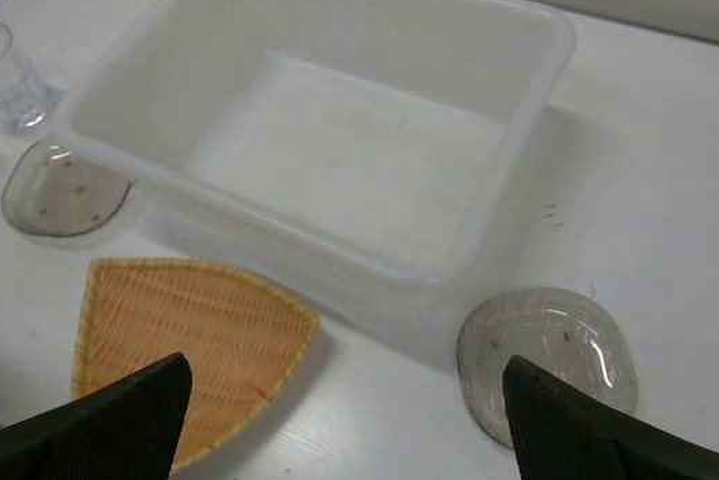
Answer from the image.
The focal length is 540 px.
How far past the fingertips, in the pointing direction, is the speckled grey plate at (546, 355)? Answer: approx. 18.5 centimeters
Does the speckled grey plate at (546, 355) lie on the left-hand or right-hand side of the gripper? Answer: right
